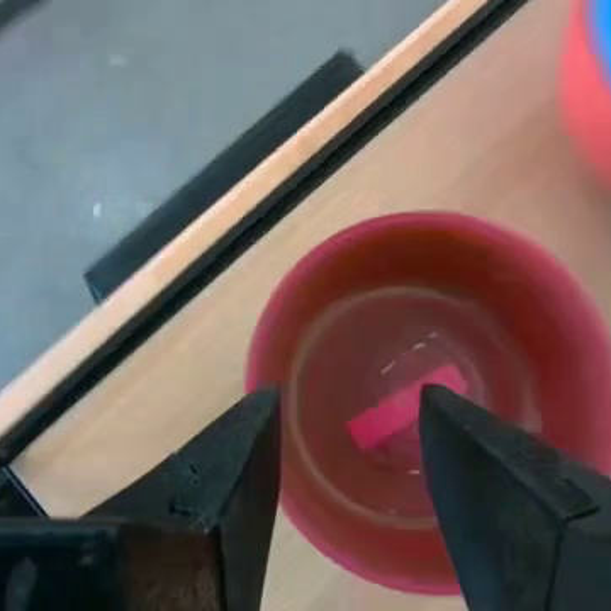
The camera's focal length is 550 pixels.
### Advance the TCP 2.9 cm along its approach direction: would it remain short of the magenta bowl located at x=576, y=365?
Yes

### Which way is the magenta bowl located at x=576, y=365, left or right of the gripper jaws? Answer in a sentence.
Relative to the end effector, the magenta bowl located at x=576, y=365 falls on the right.

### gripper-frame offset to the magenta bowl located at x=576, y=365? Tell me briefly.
It's 8.1 cm right, 2.4 cm down and 6.9 cm forward.

